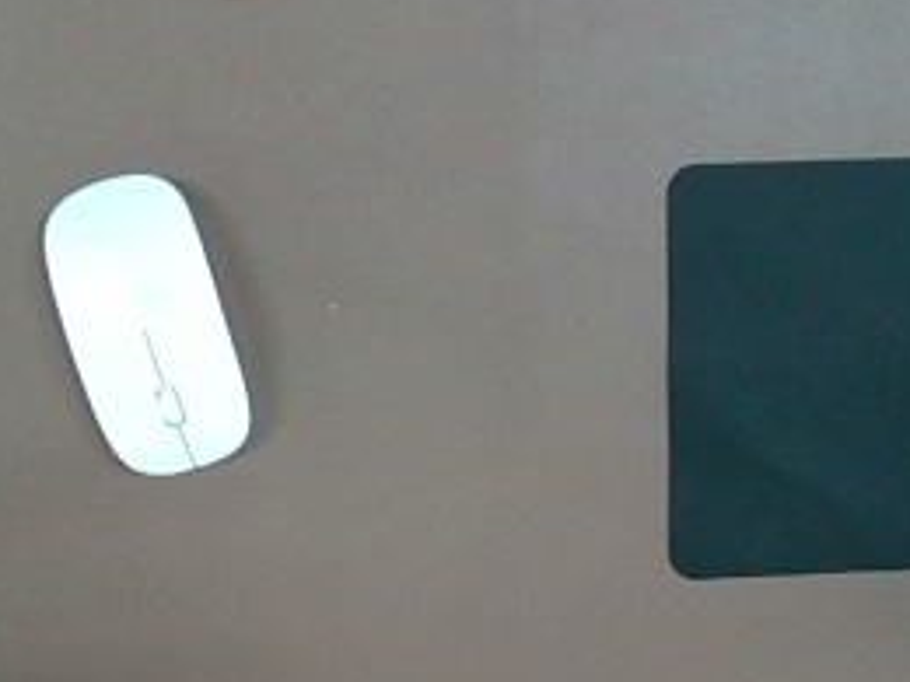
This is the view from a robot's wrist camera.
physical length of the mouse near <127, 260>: 113 millimeters
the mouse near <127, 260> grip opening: 58 millimeters
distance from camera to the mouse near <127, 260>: 507 millimeters
